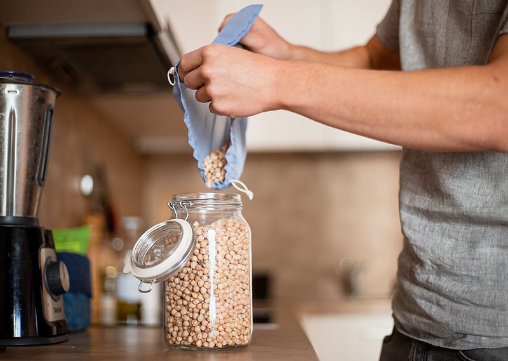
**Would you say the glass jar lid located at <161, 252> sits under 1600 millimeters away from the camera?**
Yes

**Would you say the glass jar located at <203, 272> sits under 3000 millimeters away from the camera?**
Yes

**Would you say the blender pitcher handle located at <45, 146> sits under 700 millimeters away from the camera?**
No

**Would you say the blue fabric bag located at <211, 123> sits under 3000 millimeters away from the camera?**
Yes

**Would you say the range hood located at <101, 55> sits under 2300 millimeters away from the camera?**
Yes

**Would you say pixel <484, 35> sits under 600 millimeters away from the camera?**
No

